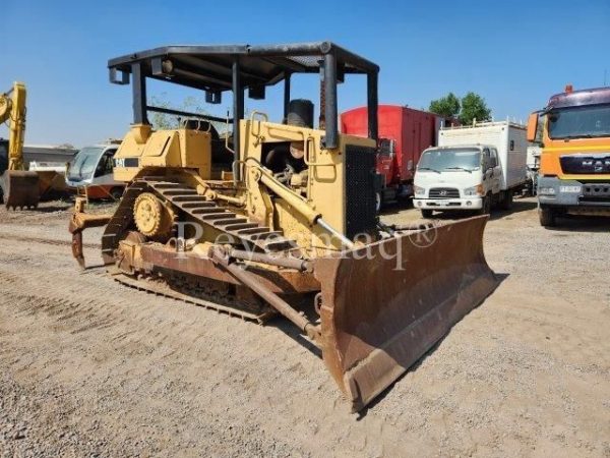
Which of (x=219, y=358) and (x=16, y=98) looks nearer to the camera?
(x=219, y=358)

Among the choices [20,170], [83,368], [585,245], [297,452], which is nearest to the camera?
[297,452]

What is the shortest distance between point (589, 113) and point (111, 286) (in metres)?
10.0

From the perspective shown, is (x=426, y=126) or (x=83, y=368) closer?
(x=83, y=368)

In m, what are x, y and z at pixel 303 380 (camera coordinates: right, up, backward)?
(-0.01, -1.14, -3.59)

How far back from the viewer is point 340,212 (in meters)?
4.93

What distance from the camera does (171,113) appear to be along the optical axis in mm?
6148

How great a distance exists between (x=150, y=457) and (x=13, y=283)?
15.7ft

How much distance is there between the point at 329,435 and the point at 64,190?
61.4 ft

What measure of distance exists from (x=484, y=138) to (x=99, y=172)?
12.8 metres

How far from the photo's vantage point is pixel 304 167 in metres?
5.36

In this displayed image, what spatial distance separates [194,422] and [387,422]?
1228mm

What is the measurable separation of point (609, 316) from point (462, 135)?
38.5ft

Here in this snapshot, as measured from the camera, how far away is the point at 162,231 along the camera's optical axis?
546cm

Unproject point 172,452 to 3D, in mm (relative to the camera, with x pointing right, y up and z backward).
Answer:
(-760, -1278, -2727)

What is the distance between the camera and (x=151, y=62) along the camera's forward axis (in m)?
5.56

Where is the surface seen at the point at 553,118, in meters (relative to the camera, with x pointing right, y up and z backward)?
(5.53, 2.45, -10.59)

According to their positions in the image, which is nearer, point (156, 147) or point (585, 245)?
point (156, 147)

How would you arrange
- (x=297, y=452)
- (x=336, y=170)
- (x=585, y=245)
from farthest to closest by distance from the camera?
(x=585, y=245)
(x=336, y=170)
(x=297, y=452)

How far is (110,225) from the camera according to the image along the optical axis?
6.13m

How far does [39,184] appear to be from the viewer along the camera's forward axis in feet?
55.0

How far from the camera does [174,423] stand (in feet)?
9.87

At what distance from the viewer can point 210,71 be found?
6.14 metres
